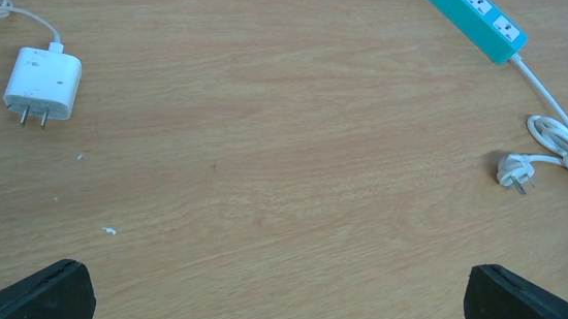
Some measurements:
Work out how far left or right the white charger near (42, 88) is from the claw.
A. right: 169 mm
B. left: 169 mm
B. left: 169 mm
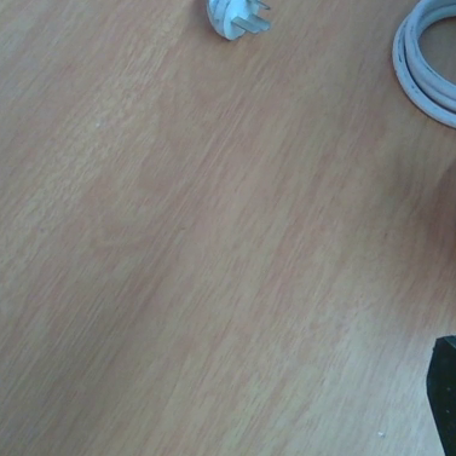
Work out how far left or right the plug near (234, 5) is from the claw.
right: 11 mm
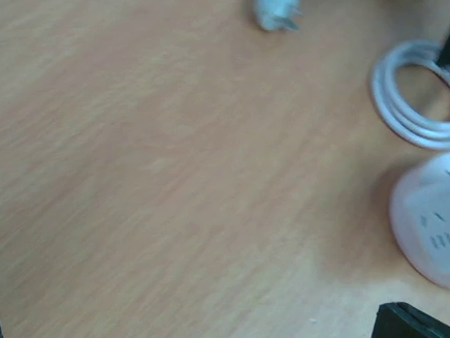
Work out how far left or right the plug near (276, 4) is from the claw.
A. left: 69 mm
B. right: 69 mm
B. right: 69 mm
